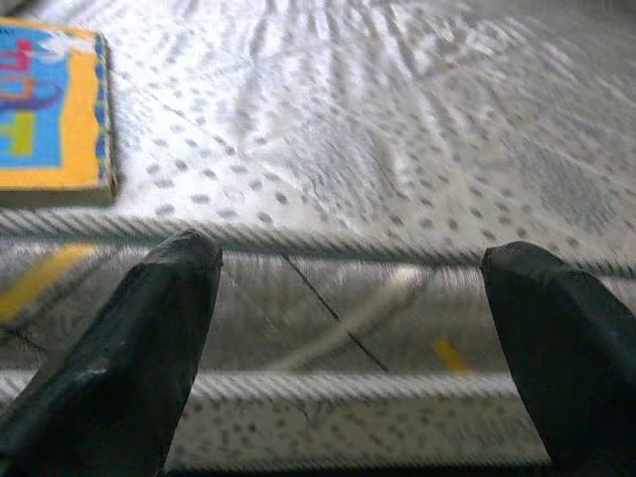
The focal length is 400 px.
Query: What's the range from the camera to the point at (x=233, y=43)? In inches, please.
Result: 14.1 in.
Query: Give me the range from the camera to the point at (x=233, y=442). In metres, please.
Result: 0.242 m.
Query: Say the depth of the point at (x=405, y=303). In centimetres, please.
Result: 19.6 cm.
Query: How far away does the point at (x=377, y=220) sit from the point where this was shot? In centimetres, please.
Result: 21.2 cm.
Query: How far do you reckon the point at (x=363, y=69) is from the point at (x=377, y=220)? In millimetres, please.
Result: 213 mm.
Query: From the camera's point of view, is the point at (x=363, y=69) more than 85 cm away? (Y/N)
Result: N.
